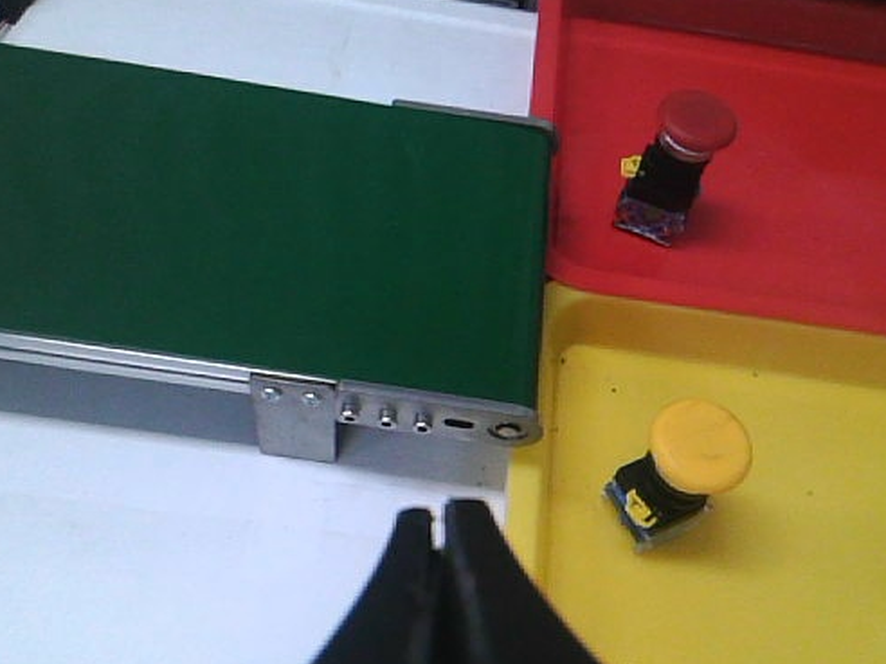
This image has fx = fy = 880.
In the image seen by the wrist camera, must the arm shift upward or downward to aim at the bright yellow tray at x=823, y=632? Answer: Down.
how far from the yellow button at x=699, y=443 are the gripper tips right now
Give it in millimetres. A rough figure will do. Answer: 233 millimetres.
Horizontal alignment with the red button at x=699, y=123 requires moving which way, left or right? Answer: Right.
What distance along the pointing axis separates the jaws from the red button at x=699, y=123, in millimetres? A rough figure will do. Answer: 324 millimetres.
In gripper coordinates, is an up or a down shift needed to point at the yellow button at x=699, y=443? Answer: Down.
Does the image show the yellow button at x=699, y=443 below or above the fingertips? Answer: Above.
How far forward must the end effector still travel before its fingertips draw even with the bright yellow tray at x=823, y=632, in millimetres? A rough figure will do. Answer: 207 millimetres.
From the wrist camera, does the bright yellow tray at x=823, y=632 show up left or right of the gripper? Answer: Right.
